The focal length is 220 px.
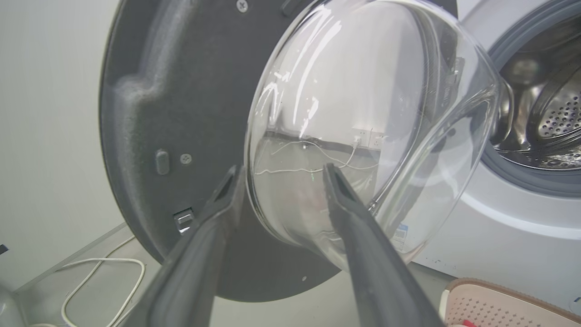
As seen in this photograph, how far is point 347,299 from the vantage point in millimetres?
555

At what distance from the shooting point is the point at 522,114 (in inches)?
15.26

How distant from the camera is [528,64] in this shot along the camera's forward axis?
0.342m

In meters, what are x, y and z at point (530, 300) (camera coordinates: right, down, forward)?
(0.450, 0.272, 0.379)

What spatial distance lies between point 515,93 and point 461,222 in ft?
0.911

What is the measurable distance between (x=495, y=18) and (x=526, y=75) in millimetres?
112

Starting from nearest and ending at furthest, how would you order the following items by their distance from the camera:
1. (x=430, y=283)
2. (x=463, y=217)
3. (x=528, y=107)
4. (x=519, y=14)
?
(x=519, y=14), (x=528, y=107), (x=463, y=217), (x=430, y=283)

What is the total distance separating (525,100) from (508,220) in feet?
0.788

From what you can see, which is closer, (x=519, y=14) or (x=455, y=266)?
(x=519, y=14)

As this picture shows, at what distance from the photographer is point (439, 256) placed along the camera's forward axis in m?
0.546

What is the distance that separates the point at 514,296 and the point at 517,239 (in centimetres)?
11.1

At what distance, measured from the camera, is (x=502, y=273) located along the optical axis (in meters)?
0.478

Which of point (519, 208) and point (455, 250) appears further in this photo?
point (455, 250)

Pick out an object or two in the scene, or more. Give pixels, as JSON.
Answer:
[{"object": "door", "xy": [182, 113]}, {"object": "white cable", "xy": [104, 260]}]

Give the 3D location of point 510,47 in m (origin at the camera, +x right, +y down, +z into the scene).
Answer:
(0.353, -0.173, 0.336)

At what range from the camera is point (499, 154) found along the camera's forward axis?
41.8cm

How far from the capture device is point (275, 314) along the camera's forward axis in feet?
1.780

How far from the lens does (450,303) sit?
434 mm
